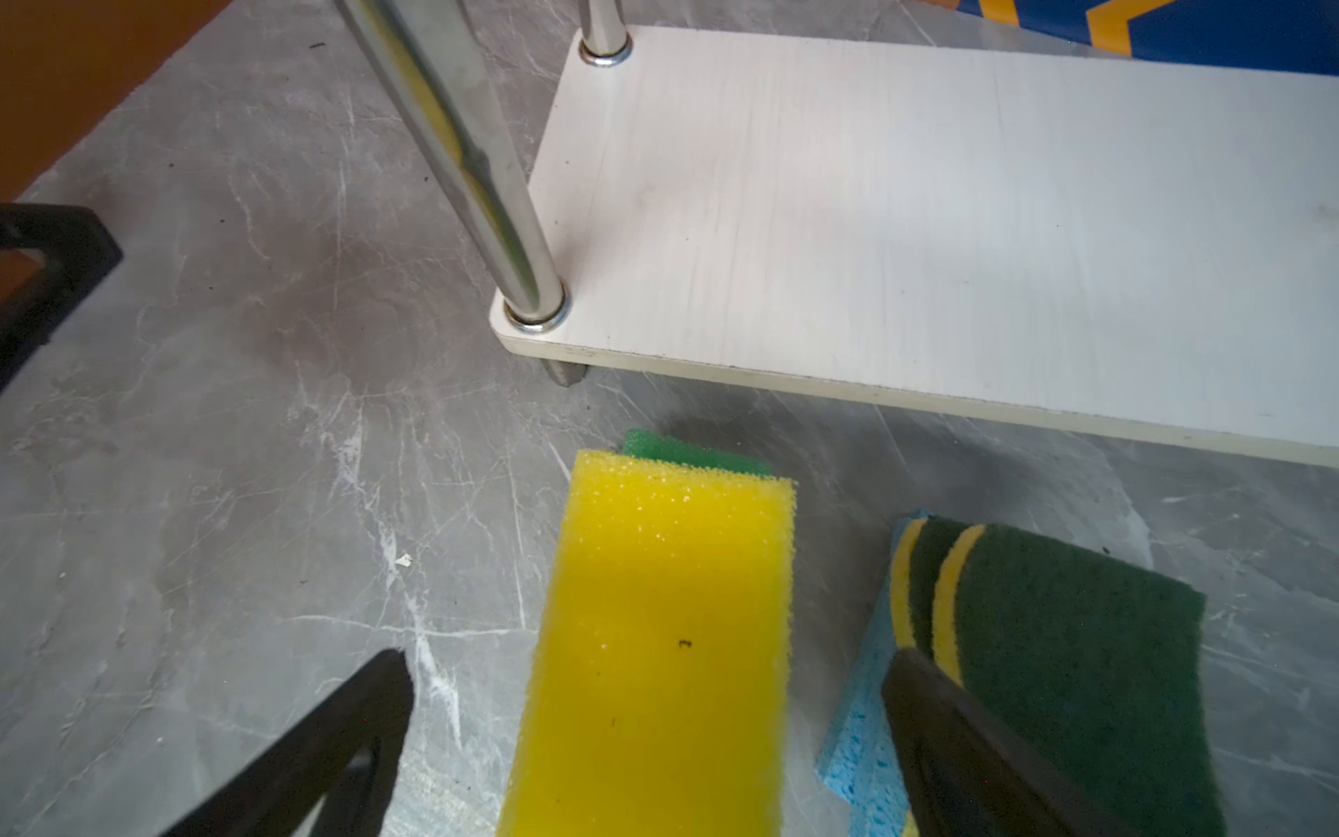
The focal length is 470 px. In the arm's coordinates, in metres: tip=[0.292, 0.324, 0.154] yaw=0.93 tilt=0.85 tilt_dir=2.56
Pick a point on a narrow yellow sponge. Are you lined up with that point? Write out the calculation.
Narrow yellow sponge: at (653, 725)
Going straight down, the gripper lands at: (656, 658)
Offset right in the image ≈ -0.001 m
Offset up in the image ≈ -0.014 m
Image right, in the arm's axes = (cos(yaw), sin(yaw)) = (cos(0.93), sin(0.93)) = (0.598, 0.802)
Image up, in the arm's axes = (-sin(yaw), cos(yaw)) = (-0.802, 0.598)
Move = offset right * image right + offset up * image up = -0.001 * (0.598, 0.802) + (-0.014) * (-0.802, 0.598) = (0.011, -0.009) m
Target = tip + move = (0.292, 0.324) + (0.011, -0.009) = (0.303, 0.315) m
Distance to move = sqrt(0.011^2 + (-0.009)^2) = 0.014 m
Lined up (within 0.02 m)? 0.014 < 0.02, so yes
